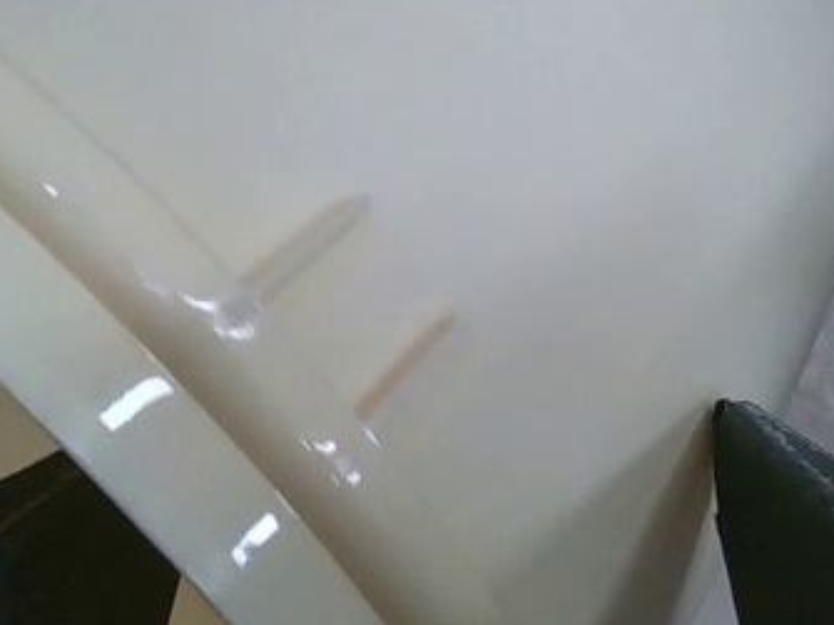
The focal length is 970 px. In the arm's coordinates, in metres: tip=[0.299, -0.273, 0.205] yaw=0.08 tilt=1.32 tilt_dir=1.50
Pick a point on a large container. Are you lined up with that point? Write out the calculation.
Large container: at (329, 128)
Going straight down, the gripper lands at: (455, 419)
Gap right in the image ≈ -0.038 m
Gap up in the image ≈ 0.017 m
Image right, in the arm's axes = (cos(yaw), sin(yaw)) = (cos(0.08), sin(0.08)) = (0.997, 0.080)
Image up, in the arm's axes = (-sin(yaw), cos(yaw)) = (-0.080, 0.997)
Move = gap right * image right + gap up * image up = -0.038 * (0.997, 0.080) + 0.017 * (-0.080, 0.997) = (-0.039, 0.014) m
Target = tip + move = (0.299, -0.273) + (-0.039, 0.014) = (0.260, -0.259) m
Distance to move = sqrt((-0.039)^2 + 0.014^2) = 0.041 m
Lined up (within 0.02 m)? 0.041 >= 0.02, so no
